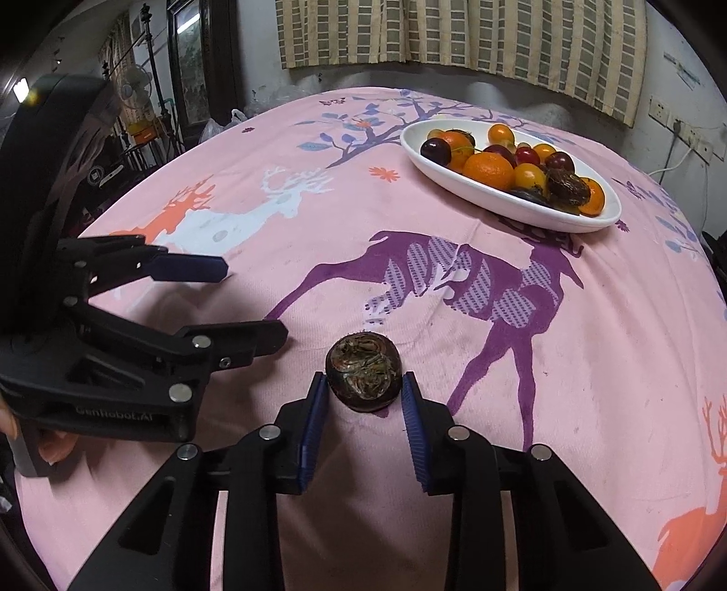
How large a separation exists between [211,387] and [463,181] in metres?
0.214

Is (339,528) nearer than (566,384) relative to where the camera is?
Yes

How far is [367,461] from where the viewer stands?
0.107 metres

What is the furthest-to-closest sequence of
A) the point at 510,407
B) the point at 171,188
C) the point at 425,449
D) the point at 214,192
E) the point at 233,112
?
the point at 233,112 > the point at 171,188 > the point at 214,192 > the point at 510,407 > the point at 425,449

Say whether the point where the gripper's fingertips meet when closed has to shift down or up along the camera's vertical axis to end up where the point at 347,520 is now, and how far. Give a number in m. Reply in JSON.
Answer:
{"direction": "down", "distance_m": 0.049}

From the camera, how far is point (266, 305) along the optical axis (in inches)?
6.43

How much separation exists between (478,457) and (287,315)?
12.5 centimetres

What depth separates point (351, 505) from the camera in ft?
0.311

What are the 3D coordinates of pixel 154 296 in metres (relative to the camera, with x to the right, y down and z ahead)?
(-0.165, -0.010, 0.174)

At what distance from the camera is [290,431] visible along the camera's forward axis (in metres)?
0.079

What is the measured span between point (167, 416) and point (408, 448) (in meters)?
0.095

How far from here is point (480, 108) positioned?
0.432 metres

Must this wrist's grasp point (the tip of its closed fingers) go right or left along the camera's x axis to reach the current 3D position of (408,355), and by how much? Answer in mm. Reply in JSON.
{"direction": "right", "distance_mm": 20}

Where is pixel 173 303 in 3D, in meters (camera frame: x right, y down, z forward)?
(-0.138, -0.005, 0.168)

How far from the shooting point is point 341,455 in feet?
0.358

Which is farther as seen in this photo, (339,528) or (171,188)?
(171,188)

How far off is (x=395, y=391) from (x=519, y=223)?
183mm

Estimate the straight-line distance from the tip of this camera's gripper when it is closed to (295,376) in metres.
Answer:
0.036

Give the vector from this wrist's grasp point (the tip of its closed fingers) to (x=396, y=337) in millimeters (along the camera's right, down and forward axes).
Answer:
(15, -22, 15)

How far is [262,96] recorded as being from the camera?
115.9 cm

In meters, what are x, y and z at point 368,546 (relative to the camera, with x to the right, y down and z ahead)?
(0.001, 0.095, 0.083)

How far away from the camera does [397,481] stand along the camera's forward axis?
0.332 ft

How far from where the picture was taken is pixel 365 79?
882mm

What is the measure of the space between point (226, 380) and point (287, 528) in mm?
81

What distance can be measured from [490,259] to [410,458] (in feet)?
0.456

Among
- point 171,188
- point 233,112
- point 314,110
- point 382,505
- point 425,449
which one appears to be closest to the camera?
point 425,449

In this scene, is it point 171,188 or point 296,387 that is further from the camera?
point 171,188
